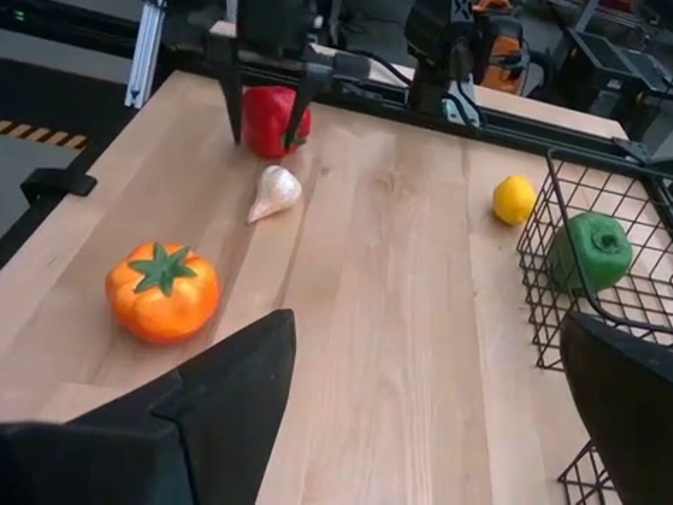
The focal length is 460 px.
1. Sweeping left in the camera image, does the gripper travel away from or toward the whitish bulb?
toward
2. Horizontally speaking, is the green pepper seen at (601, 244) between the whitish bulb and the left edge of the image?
no
